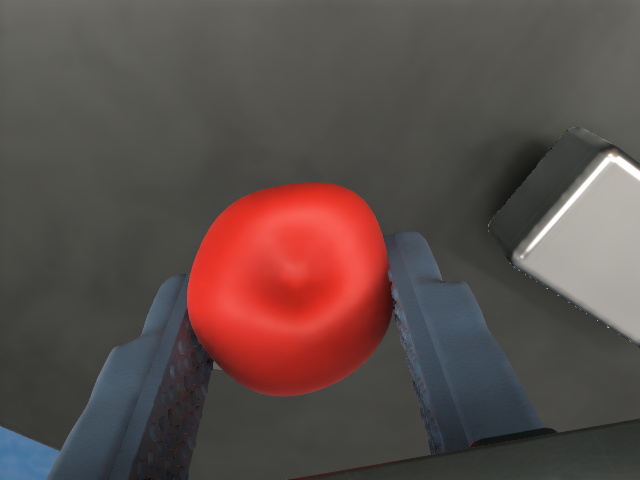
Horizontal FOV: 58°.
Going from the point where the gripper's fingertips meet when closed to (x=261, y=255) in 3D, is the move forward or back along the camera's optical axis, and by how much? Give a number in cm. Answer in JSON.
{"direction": "back", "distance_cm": 2.9}

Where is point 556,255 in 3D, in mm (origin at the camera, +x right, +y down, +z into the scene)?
(94, 6, 230)

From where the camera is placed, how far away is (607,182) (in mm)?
218

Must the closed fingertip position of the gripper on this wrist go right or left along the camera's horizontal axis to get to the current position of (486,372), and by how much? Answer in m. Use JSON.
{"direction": "right", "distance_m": 0.032}

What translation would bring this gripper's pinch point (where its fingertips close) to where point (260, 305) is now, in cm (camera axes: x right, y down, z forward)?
(-0.6, 0.1, -3.4)

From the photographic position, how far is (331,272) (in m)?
0.12

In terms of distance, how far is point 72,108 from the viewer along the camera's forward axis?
260 mm

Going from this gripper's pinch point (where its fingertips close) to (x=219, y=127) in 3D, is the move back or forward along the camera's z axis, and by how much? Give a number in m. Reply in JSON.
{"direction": "forward", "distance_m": 0.113}

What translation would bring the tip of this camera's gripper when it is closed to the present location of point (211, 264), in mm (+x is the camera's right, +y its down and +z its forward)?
(-17, -7, -31)

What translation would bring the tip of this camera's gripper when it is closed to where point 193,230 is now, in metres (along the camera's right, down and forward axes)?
(-0.057, -0.017, 0.134)

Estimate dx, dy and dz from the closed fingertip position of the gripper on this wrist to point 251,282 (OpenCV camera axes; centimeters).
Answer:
(-0.8, -0.3, -3.2)

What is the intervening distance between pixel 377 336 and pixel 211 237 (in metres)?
0.04

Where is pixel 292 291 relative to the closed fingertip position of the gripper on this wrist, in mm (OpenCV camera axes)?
(0, -1, -27)

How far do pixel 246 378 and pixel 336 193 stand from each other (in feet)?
0.15

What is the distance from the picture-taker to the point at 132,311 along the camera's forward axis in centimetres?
30.4

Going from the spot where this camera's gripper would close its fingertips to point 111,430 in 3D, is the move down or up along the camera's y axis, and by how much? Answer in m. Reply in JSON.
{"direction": "down", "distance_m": 0.020}

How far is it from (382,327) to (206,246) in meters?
0.04

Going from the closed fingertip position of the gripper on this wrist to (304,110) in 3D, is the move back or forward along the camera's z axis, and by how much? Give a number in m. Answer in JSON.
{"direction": "forward", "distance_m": 0.111}

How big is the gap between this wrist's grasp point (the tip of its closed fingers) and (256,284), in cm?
3.3

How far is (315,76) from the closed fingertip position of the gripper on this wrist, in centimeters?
13.5
